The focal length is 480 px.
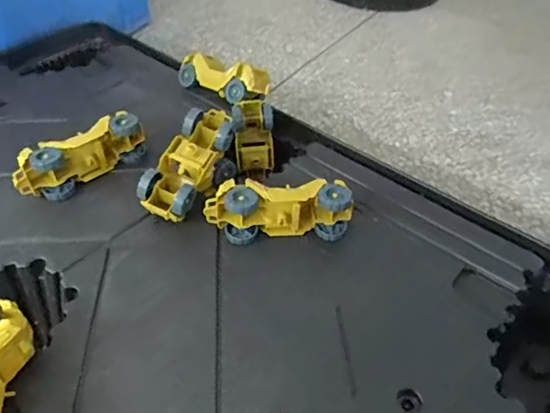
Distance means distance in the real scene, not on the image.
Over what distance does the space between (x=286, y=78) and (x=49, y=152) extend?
633mm

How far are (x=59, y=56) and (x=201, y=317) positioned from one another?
602 mm

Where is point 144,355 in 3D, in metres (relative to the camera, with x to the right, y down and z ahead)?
(-0.130, 0.149, 0.484)

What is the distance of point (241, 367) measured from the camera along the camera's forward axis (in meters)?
0.478

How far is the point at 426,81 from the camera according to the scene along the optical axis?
40.58 inches

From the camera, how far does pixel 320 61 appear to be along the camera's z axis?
1143 mm

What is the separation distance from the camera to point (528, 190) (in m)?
0.819

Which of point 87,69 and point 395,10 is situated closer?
point 87,69

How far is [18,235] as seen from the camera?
1.926 ft

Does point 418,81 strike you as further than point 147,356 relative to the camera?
Yes

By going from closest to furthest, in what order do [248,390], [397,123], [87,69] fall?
[248,390] → [87,69] → [397,123]

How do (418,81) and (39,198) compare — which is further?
(418,81)

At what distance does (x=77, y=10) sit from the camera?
3.363 feet

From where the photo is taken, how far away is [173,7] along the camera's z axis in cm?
131.6

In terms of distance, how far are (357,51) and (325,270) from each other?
74.3 centimetres

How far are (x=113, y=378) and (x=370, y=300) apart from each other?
0.947 ft

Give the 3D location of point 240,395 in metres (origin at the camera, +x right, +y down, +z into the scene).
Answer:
(-0.032, 0.179, 0.459)

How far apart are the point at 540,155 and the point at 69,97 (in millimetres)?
825

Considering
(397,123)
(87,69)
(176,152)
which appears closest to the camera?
(176,152)

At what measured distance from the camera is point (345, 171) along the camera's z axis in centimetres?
68.8

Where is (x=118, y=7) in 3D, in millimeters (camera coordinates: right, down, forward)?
(-355, -449, 1103)

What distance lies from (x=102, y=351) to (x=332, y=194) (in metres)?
0.302

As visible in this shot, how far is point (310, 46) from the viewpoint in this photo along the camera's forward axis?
46.54 inches
